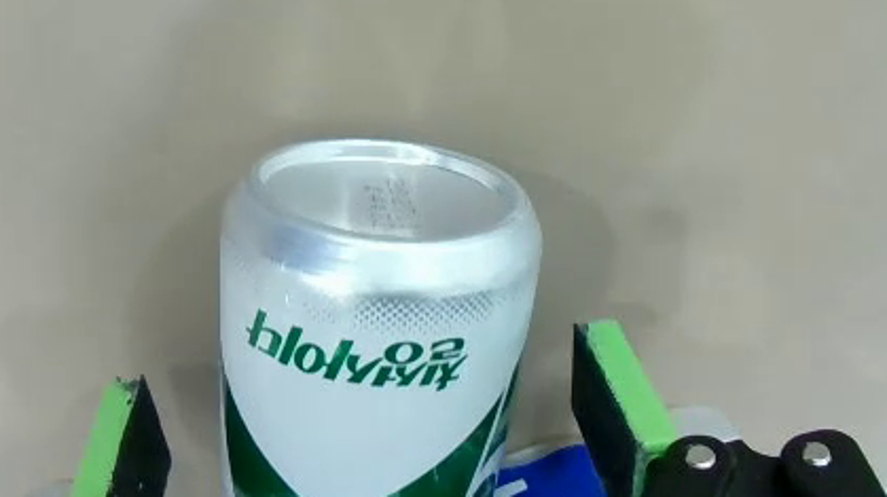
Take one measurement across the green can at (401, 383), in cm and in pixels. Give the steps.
Actual size ≈ 4.8 cm
Edge pixels: (221, 383), (517, 383)
Apparent size = 517 − 221 = 296 px
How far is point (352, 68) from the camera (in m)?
0.15
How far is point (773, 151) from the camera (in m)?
0.16
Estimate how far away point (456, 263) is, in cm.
10.5
